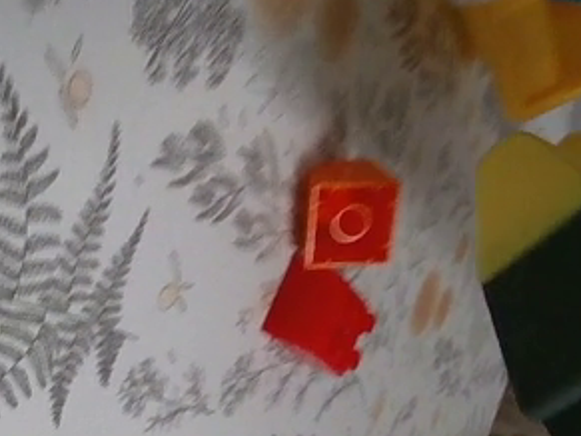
Q1. How much jaw opening does the red lego brick at pixel (352, 195) require? Tell me briefly.
A1. 34 millimetres wide.

